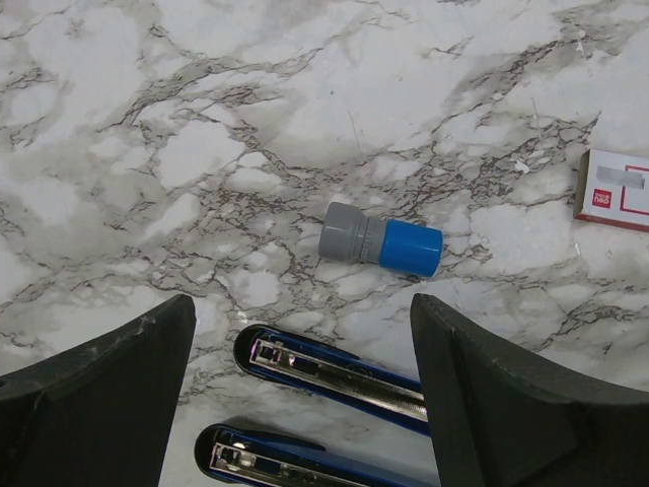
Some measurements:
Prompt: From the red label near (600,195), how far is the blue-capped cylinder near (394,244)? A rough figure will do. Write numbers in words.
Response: five inches

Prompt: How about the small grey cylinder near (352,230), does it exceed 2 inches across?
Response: no

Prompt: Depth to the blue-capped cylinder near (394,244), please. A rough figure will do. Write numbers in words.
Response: nine inches

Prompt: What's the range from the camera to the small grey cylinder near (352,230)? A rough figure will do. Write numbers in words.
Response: nine inches

